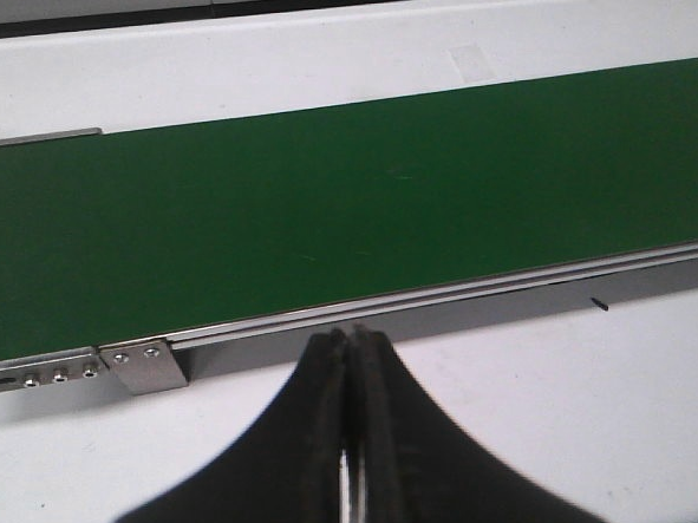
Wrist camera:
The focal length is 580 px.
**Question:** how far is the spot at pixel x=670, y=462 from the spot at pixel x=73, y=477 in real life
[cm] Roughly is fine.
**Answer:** About 35 centimeters.

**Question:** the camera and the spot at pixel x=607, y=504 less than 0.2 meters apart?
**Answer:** No.

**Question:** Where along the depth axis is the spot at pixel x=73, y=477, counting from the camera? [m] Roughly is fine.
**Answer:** About 0.34 meters.

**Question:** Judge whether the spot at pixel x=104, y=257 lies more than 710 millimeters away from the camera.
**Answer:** No.

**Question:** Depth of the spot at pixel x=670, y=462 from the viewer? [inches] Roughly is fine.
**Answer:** About 14 inches.

